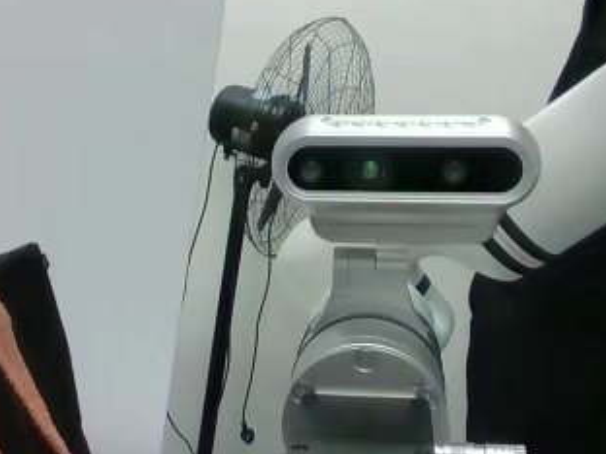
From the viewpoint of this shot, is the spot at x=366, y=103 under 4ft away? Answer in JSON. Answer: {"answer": false}
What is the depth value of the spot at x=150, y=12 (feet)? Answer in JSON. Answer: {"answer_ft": 3}
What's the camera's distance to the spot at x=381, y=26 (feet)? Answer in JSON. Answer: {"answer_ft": 9}
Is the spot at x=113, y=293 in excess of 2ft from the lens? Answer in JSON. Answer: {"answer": true}
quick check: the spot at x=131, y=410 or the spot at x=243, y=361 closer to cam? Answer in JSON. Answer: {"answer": "spot at x=131, y=410"}
